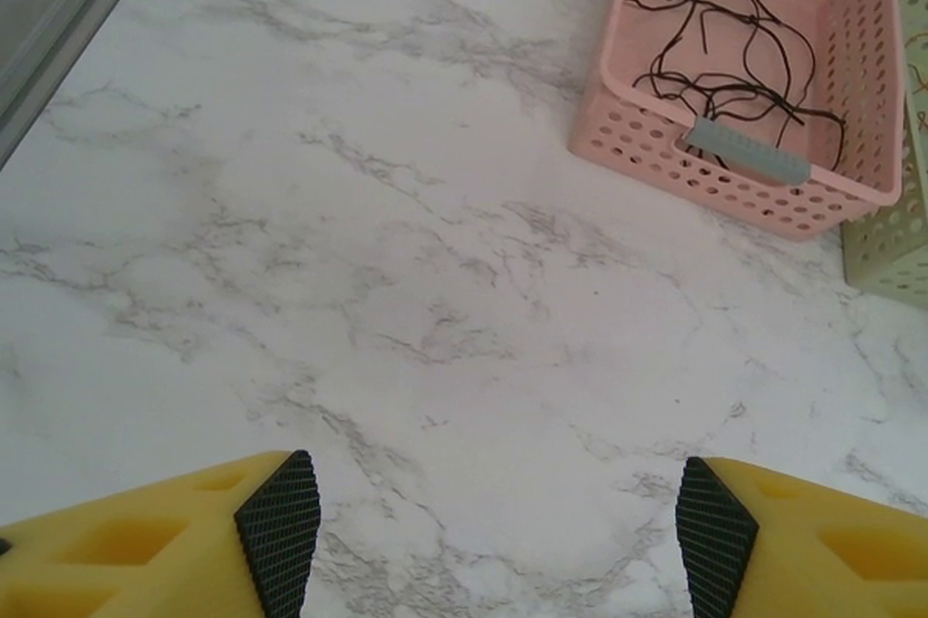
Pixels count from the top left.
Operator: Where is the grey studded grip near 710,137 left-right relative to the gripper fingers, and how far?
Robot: Looks like 0.124 m right.
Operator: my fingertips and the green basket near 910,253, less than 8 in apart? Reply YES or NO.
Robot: NO.
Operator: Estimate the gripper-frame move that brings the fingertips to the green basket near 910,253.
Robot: It's 0.265 m right, 0.092 m down and 0.292 m forward.
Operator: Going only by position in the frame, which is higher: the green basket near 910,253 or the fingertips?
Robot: In the frame, the green basket near 910,253 appears higher than the fingertips.
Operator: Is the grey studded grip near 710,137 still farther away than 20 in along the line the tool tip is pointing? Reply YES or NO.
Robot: NO.
